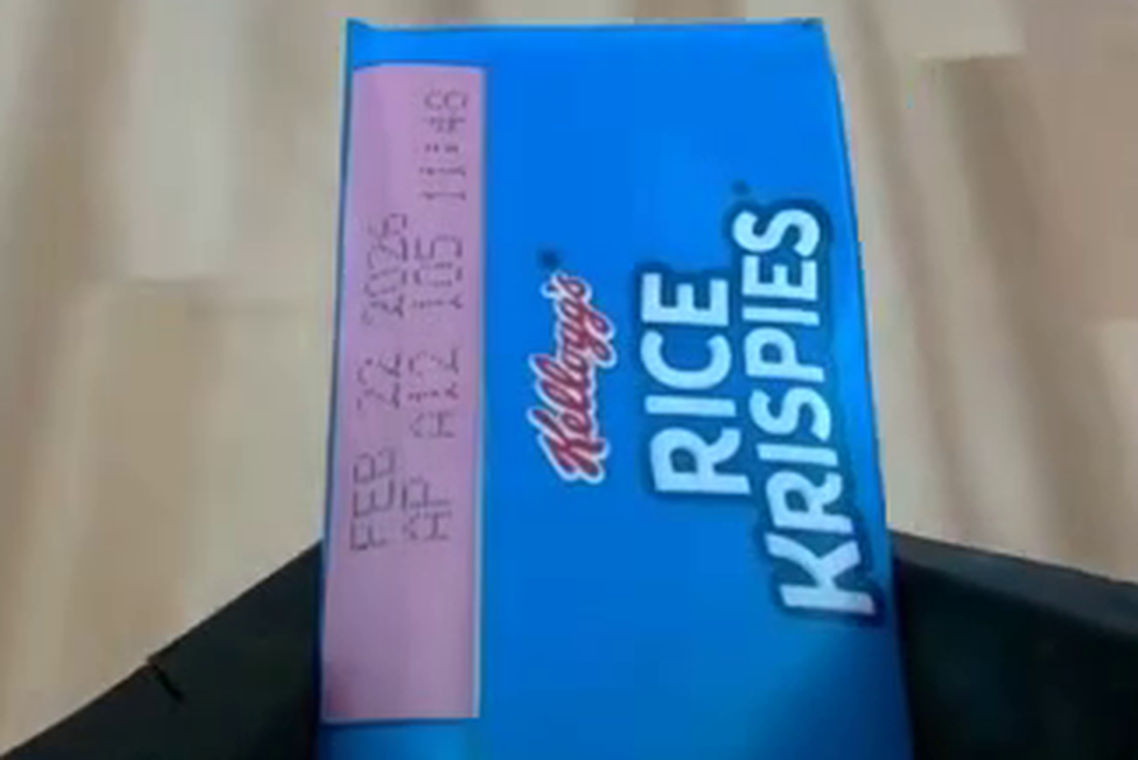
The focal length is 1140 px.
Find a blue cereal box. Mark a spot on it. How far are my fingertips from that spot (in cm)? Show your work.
Where the fingertips would meet: at (581, 577), depth: about 11.0 cm
Blue cereal box: at (618, 730), depth: about 7.3 cm
Ahead = object depth - fingertip depth = 7.3 - 11.0 = -3.7 cm
Right of the fingertips: about -0.1 cm
Down from the fingertips: about 0.4 cm
Straight-line distance = sqrt(ahead^2 + right^2 + down^2) = sqrt((-3.7)^2 + (-0.1)^2 + 0.4^2) = 3.7 cm
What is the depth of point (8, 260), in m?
0.386
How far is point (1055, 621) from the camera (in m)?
0.067
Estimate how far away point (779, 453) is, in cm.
8.3
